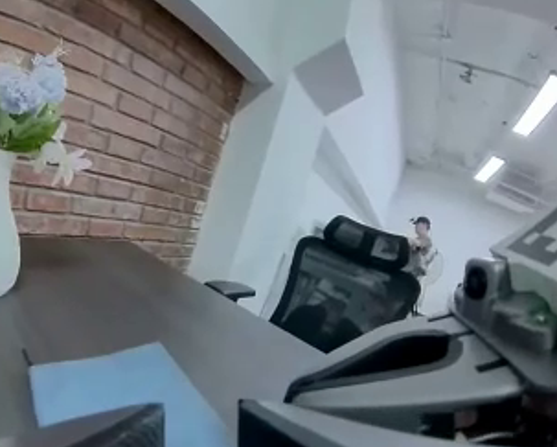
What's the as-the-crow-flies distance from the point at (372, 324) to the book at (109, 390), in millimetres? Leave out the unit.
1039

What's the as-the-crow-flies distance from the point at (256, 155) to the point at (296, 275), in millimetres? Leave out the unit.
525

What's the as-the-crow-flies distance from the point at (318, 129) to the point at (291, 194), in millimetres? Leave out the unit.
354

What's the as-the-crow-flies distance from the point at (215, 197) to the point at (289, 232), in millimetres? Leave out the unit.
471

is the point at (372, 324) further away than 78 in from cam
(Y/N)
N

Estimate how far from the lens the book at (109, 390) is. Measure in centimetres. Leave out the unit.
19.9

